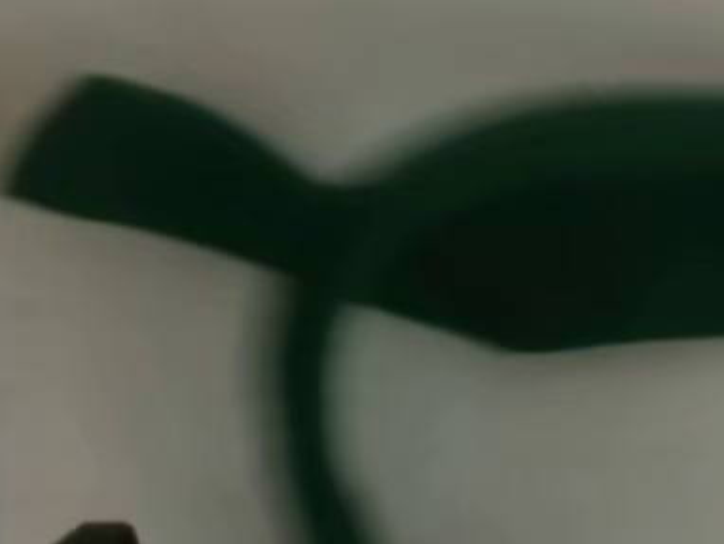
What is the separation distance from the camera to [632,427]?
28.2cm

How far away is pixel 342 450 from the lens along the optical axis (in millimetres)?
284

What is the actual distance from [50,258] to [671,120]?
0.15 meters

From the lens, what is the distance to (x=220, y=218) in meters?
0.28

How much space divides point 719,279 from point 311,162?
0.339ft

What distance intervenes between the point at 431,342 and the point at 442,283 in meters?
0.01

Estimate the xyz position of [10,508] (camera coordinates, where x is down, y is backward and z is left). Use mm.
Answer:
(58, -286, 85)

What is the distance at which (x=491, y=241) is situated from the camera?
277 mm

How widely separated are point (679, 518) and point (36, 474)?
0.521 ft

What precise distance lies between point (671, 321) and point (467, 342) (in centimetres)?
5.1

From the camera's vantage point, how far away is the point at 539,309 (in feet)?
0.92

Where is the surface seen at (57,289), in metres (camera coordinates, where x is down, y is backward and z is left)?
(0.004, -0.283, 0.072)

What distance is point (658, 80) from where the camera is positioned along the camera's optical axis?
0.912 ft

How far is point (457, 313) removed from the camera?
0.28 metres

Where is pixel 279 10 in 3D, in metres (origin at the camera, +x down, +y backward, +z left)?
(-0.062, -0.279, 0.019)

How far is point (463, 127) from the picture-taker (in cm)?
27.9

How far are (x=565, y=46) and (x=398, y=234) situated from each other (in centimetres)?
6.1

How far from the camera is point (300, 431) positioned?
0.932 feet
